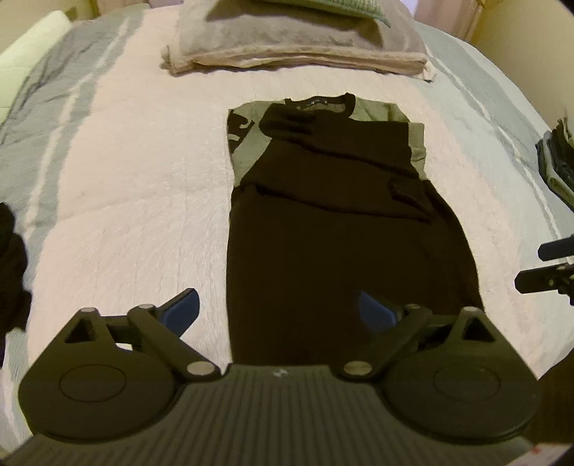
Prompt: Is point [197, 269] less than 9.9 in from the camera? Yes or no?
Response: No.

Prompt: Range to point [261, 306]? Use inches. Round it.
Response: 13

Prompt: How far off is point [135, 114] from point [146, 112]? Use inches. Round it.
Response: 1

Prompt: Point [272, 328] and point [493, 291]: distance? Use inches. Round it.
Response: 15

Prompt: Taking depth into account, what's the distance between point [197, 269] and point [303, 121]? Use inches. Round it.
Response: 13

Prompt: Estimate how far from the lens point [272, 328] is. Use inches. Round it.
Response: 12

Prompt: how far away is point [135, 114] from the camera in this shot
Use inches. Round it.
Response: 19

